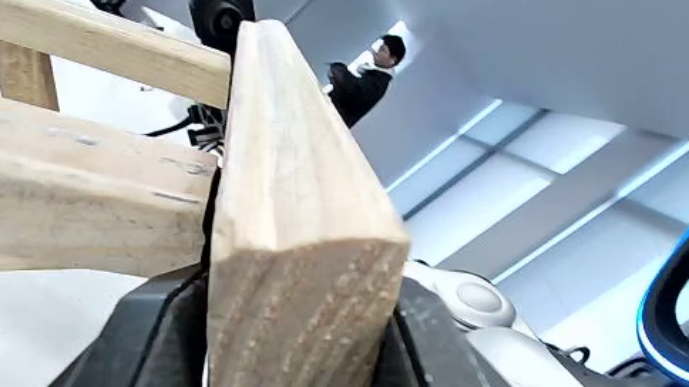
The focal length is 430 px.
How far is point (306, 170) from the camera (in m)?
0.08
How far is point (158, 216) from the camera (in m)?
0.10
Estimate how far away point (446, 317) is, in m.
0.07
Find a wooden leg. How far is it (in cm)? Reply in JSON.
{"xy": [309, 236], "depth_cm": 6.5}
